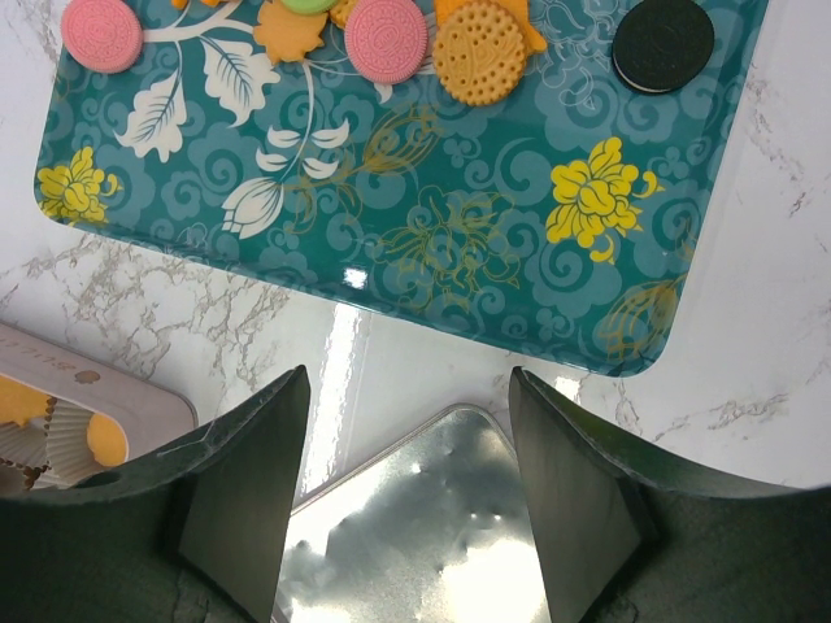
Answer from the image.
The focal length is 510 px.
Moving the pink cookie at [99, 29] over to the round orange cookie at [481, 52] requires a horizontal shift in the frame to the right.
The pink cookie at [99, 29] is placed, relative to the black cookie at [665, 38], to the left in this shot.
